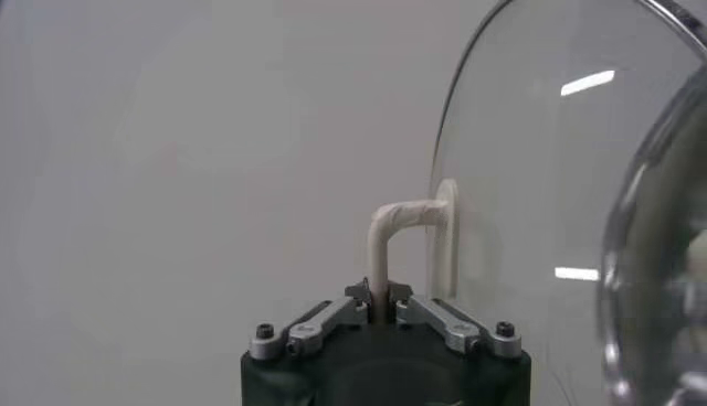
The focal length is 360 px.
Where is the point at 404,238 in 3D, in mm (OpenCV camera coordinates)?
(83, 57, 609)

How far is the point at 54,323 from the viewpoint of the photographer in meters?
0.640

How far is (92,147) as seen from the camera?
68.9 centimetres

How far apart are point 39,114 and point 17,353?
0.451 m

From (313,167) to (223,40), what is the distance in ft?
1.020

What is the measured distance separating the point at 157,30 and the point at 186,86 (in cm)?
14.2

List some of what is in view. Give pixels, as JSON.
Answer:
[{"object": "glass disc", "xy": [530, 188]}]

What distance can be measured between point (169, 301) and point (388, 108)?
0.504 meters

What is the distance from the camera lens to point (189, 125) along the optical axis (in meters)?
0.668

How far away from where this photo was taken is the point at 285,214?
618 mm

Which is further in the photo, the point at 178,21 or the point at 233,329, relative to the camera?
the point at 178,21

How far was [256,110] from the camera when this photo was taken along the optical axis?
65.4 cm

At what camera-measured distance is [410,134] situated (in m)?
0.620

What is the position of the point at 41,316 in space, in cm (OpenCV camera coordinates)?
(-56.9, 20.2, 65.1)

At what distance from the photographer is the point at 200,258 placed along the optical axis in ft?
2.048

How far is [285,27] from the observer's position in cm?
67.4
